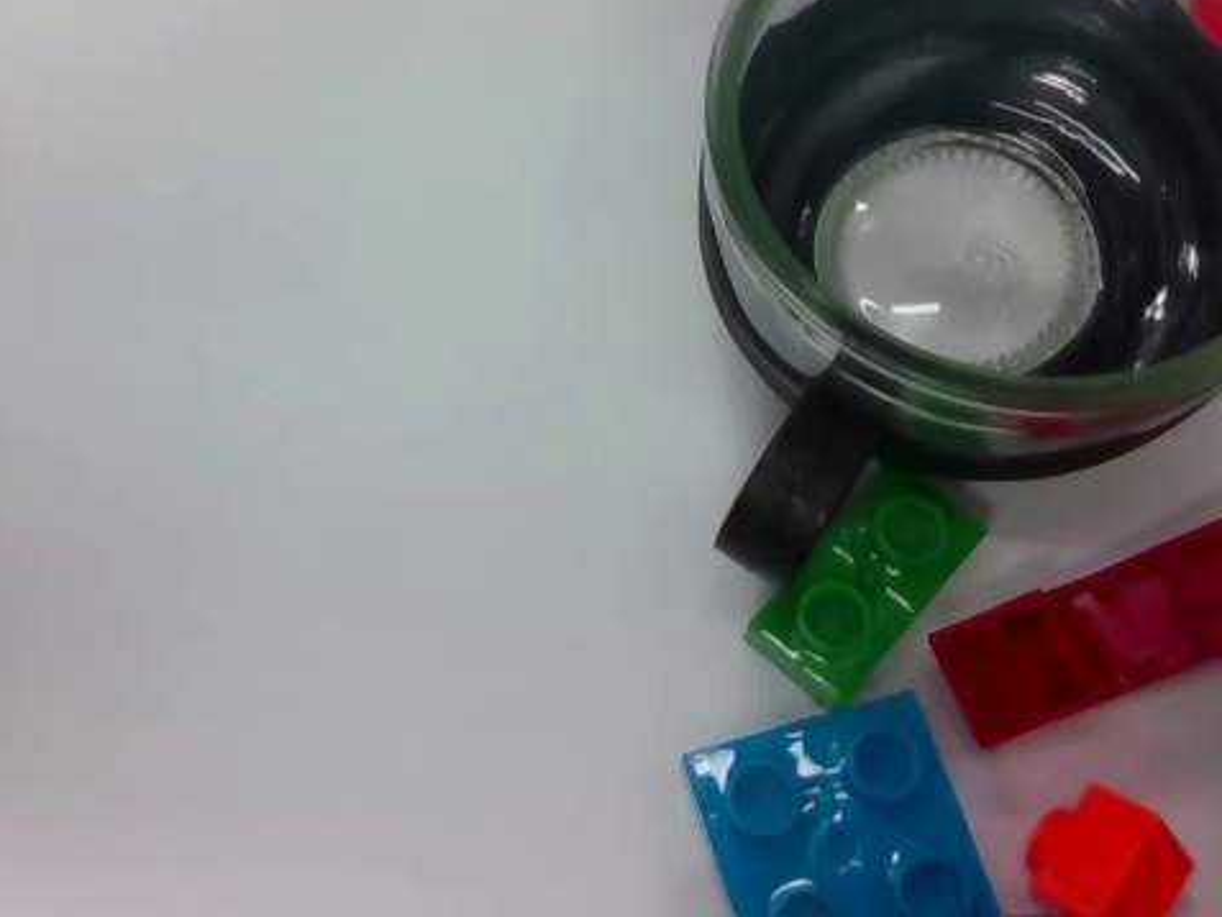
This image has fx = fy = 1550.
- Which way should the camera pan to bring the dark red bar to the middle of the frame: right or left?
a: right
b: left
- a
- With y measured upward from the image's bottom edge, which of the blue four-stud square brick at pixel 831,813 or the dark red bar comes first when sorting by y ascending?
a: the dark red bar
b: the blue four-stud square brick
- b
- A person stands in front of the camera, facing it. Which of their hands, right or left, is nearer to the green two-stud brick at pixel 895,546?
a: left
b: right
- a
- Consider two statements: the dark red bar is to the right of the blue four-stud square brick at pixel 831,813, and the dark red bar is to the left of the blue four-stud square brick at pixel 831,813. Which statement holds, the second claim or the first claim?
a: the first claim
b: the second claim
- a
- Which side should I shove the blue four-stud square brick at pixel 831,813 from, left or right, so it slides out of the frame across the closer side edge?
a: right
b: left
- b
